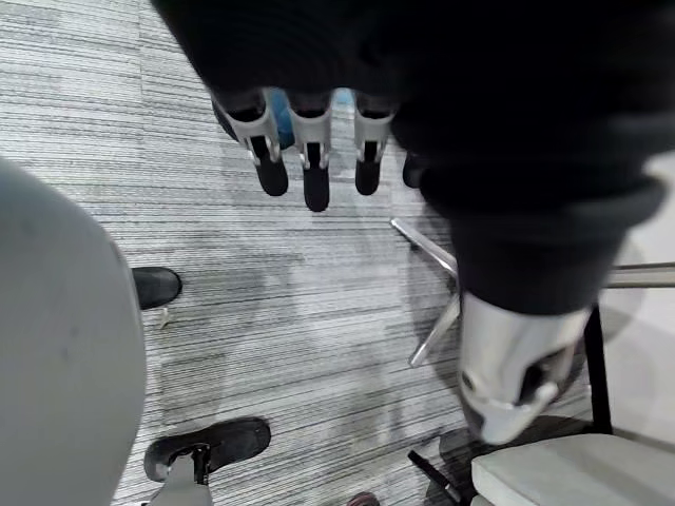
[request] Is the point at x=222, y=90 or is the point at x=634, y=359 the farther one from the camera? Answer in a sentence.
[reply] Comparing the point at x=222, y=90 with the point at x=634, y=359, the object at greater depth is the point at x=634, y=359.
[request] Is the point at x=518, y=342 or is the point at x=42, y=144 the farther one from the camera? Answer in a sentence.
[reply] Comparing the point at x=518, y=342 with the point at x=42, y=144, the object at greater depth is the point at x=42, y=144.
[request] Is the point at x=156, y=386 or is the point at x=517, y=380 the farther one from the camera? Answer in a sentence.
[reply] Comparing the point at x=156, y=386 with the point at x=517, y=380, the object at greater depth is the point at x=156, y=386.
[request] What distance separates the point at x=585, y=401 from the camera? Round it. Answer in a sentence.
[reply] Relative to the camera, the point at x=585, y=401 sits at a depth of 83 cm.
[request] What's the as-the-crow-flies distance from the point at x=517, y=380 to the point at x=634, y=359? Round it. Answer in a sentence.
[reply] Going straight from the point at x=517, y=380 to the point at x=634, y=359 covers 93 cm.
